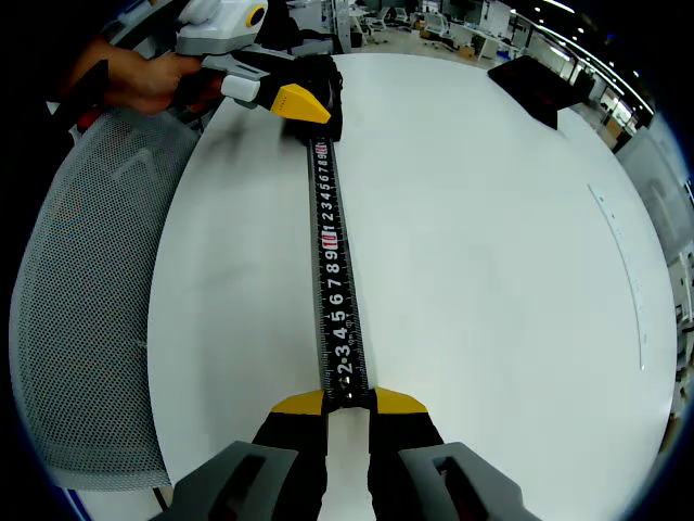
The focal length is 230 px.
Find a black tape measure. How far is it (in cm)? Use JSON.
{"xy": [341, 350], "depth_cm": 11.3}
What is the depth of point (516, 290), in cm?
13.8
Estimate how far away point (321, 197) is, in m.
0.150
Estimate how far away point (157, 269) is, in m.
0.156
